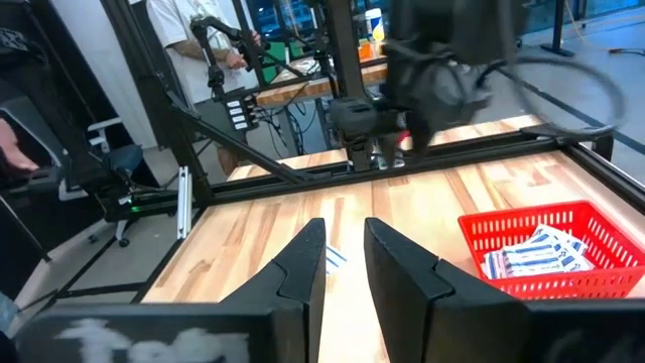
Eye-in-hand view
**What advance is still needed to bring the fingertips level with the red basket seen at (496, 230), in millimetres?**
274 mm

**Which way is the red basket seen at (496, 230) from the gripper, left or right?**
right

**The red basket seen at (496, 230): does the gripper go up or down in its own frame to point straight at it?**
down

